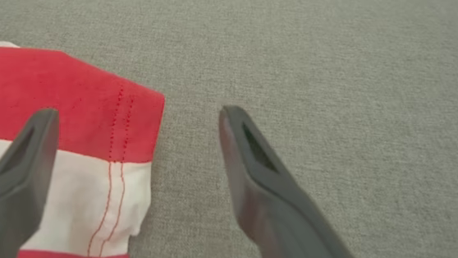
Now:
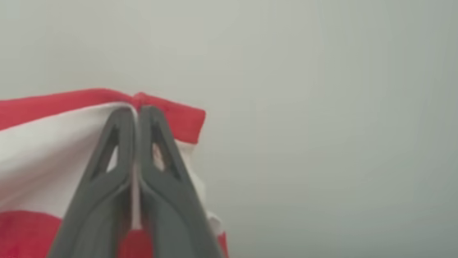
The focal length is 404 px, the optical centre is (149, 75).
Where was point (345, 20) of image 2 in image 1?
out of view
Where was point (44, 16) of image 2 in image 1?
out of view
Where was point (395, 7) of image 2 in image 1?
out of view
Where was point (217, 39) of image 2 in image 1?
out of view
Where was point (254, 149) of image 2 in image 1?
out of view
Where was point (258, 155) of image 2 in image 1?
out of view
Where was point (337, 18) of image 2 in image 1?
out of view
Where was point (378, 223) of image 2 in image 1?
out of view
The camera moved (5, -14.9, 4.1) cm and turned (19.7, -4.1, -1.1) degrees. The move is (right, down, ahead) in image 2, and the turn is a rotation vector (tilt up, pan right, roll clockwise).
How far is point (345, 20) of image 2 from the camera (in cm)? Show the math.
Same point in image 1: out of view, so can't triangulate
Estimated depth ≈ 40.8 cm
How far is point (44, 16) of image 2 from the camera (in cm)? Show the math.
Same point in image 1: out of view, so can't triangulate
Estimated depth ≈ 48.4 cm
